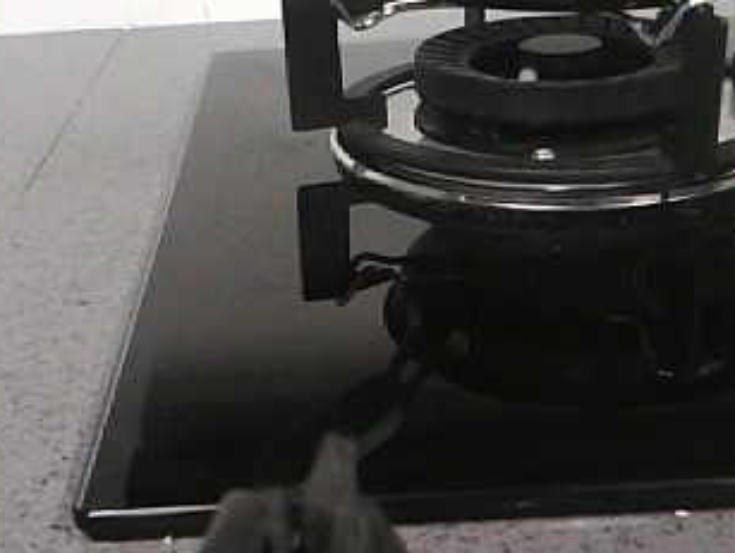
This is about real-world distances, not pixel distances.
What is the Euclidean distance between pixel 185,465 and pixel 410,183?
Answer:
Somewhere around 170 mm.
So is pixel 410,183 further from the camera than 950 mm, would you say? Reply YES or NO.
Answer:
NO
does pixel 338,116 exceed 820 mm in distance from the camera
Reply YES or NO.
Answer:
NO
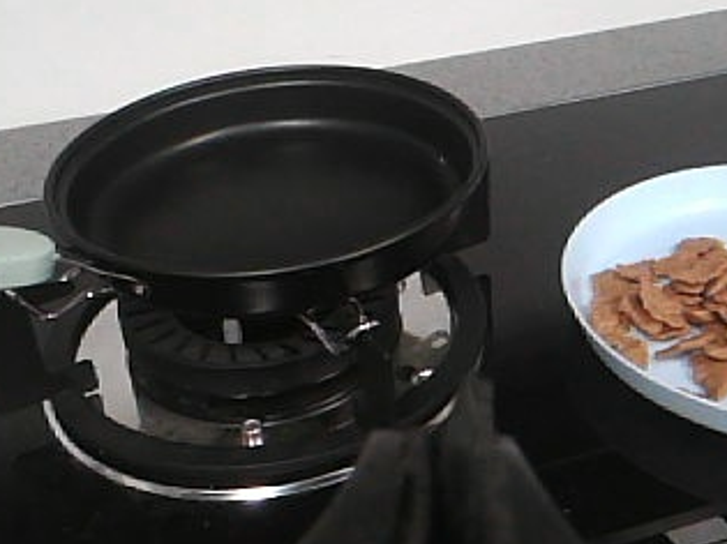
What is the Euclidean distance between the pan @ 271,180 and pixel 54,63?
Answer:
Somewhere around 251 mm.
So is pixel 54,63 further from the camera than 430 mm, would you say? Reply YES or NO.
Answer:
YES
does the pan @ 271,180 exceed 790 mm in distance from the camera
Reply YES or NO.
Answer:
NO
